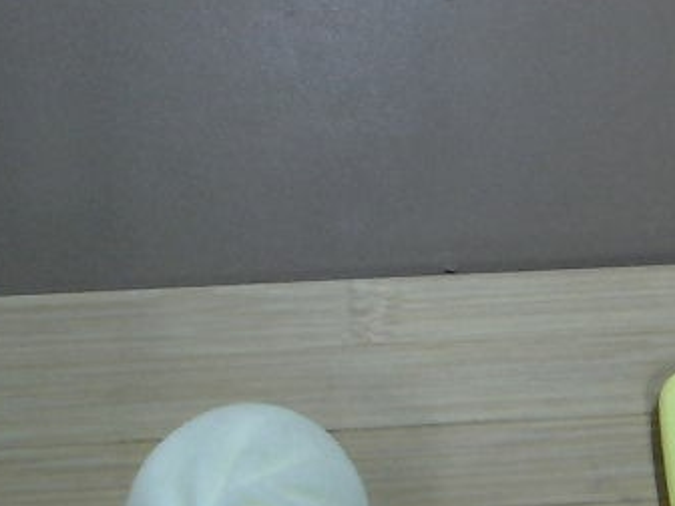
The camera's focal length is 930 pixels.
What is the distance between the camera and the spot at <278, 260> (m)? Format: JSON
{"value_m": 0.283}

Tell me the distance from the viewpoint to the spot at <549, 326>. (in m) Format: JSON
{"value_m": 0.269}

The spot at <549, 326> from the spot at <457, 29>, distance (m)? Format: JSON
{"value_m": 0.106}

